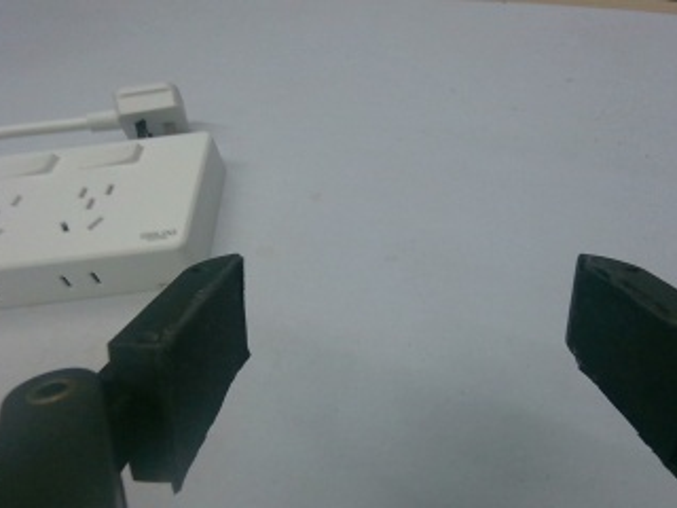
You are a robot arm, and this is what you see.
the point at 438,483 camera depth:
14 cm
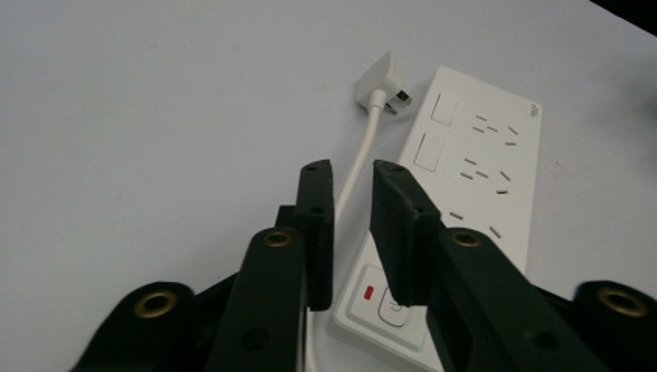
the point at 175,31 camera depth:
28 cm
